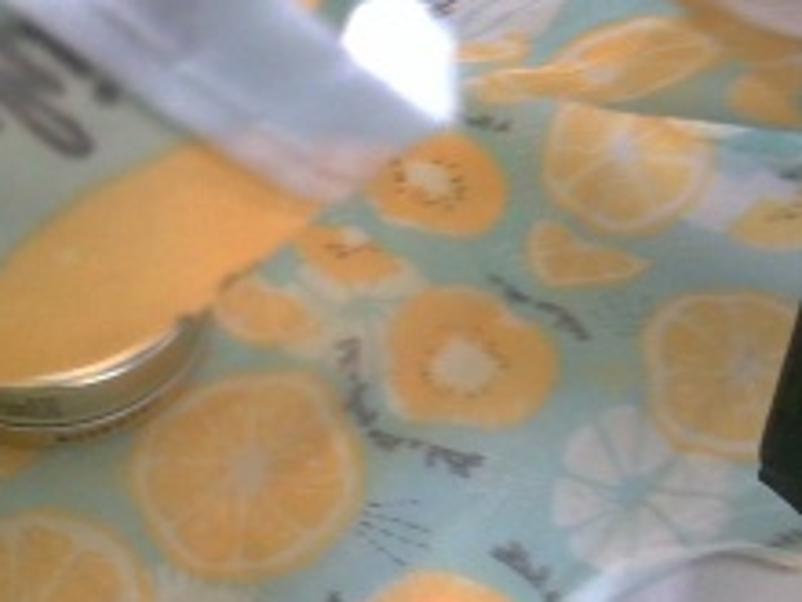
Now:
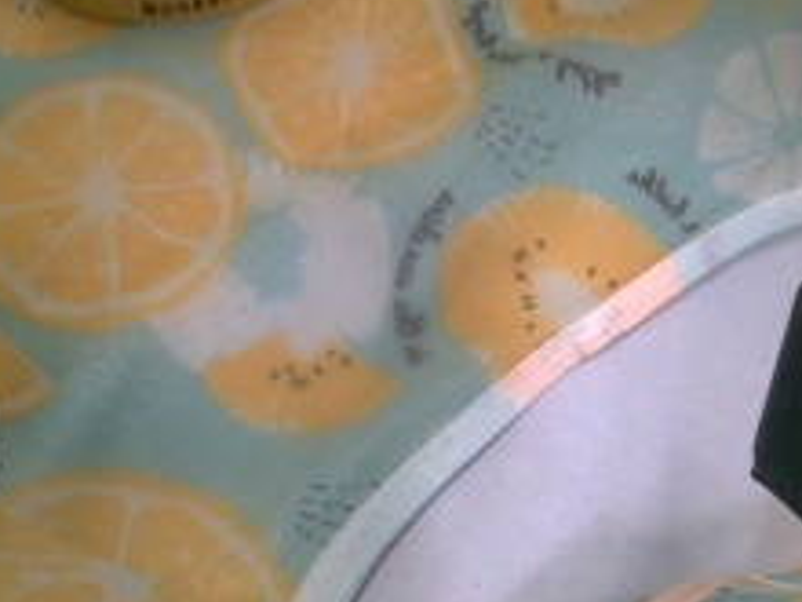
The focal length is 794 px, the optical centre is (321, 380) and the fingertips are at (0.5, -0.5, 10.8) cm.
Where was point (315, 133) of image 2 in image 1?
[216, 537]
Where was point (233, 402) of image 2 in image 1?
out of view
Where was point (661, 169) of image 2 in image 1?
[522, 541]
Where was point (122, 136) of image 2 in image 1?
[41, 573]
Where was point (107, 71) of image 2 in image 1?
[26, 504]
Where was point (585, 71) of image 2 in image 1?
[452, 455]
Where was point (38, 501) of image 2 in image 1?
out of view
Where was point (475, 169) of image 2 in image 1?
[359, 565]
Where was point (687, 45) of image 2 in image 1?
[536, 425]
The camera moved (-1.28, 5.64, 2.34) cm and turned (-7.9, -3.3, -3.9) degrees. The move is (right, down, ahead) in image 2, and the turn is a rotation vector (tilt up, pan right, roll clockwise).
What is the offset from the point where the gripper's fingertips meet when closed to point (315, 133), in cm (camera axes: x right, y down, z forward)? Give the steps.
In image 1: (216, 537)
Lens distortion: small
Without the rotation = (216, 537) rotated by (7.9, 3.3, 3.9) degrees = (257, 419)
Disparity in y = 419 - 133 = 286 px
Pixels from centre = 419 - 380 = 39 px
Depth = (focal length * move down - pixels from centre * move ahead) / disparity = (794 * 5.64 - 39 * 2.34) / 286 = (4478.16 - 91.26) / 286 = 4386.9 / 286 = 15.3 cm
Right of the camera = (x - centre x) * depth / focal length = (315 - 321) * 15.3 / 794 = -0.1 cm
Down from the camera = (y - centre y) * depth / focal length = (133 - 380) * 15.3 / 794 = -4.8 cm
From the fingertips = (right, down, depth) - fingertips = (-0.1, -4.8, 15.3) - (0.5, -0.5, 10.8) = (-0.6, -4.3, 4.5) cm
If I closed now, would that point be between the fingertips? no
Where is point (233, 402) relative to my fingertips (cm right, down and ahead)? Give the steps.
In image 1: out of view, so can't triangulate
Estimated depth ≈ 12.7 cm
Right of the camera = (x - centre x) * depth / focal length = (233 - 321) * 12.7 / 794 = -1.4 cm
Down from the camera = (y - centre y) * depth / focal length = (402 - 380) * 12.7 / 794 = 0.4 cm
From the fingertips = (right, down, depth) - fingertips = (-1.4, 0.4, 12.7) - (0.5, -0.5, 10.8) = (-1.9, 0.9, 1.9) cm
If I closed now, would that point be between the fingertips? no
